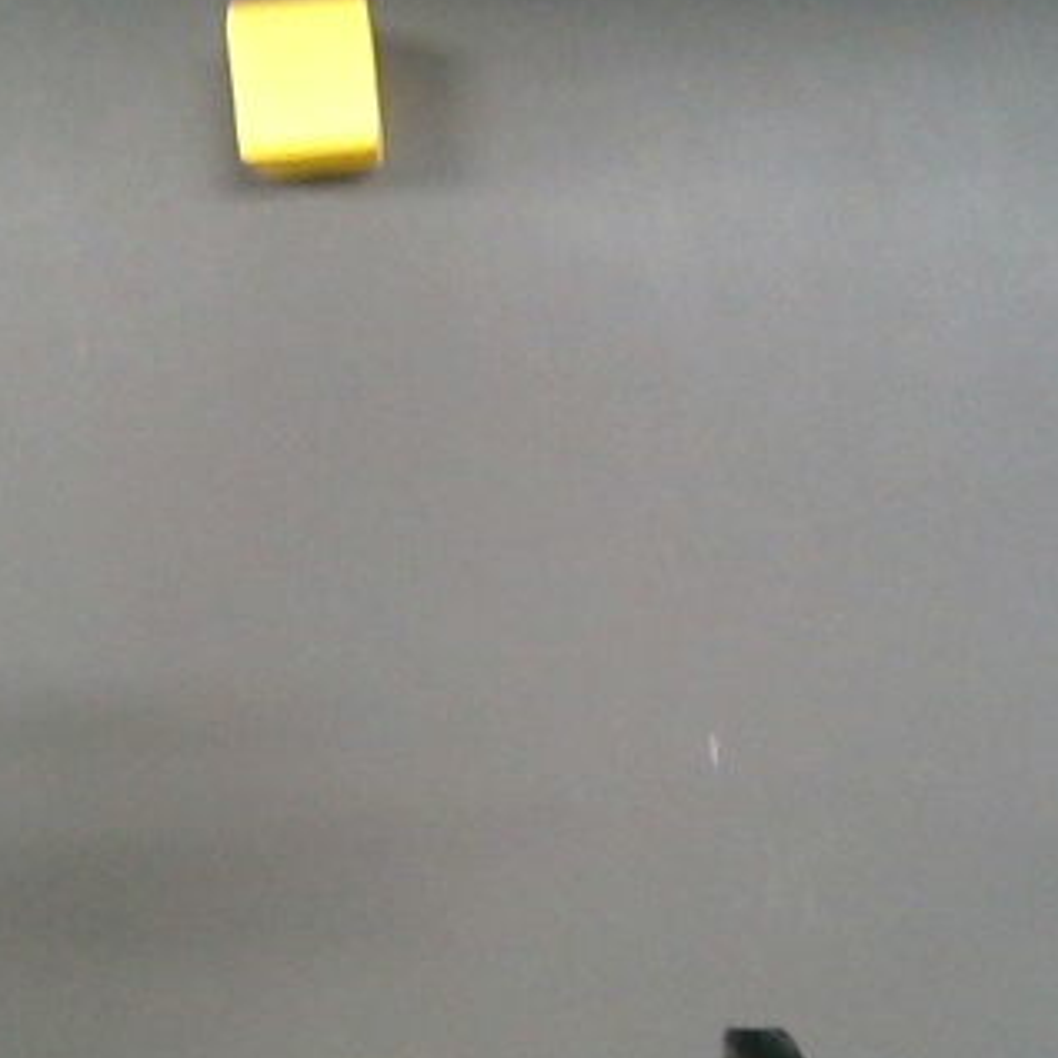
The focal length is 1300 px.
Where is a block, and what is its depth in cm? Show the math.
Pixel: (302, 45)
Edges: (235, 91), (375, 78)
Span in the image = √((375 − 235)² + (91 − 78)²) = 141 px
True span ≈ 5.0 cm
Distance = focal length × true span / span in the image = 1300 × 5.0 / 141 = 46.1 cm
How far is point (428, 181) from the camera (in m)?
0.51
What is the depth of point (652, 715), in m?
0.55
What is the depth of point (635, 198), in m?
0.51
